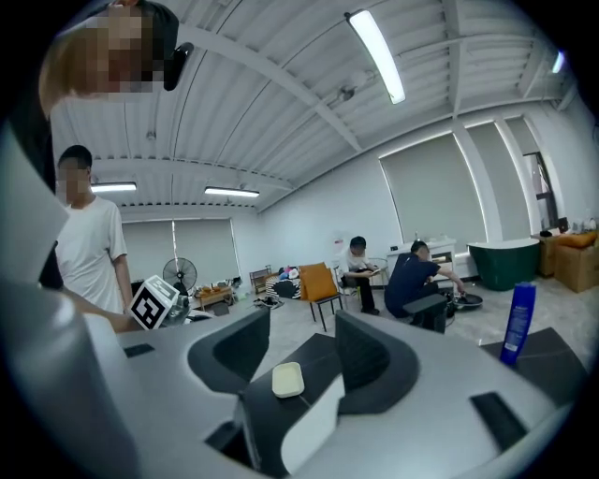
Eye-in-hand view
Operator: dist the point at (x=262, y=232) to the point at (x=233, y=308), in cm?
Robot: around 269.1 centimetres
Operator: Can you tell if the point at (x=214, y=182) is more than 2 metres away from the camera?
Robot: yes
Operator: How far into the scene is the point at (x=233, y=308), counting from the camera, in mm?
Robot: around 3067 millimetres
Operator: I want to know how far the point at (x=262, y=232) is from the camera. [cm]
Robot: around 491.4 centimetres
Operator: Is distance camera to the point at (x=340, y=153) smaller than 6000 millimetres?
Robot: yes
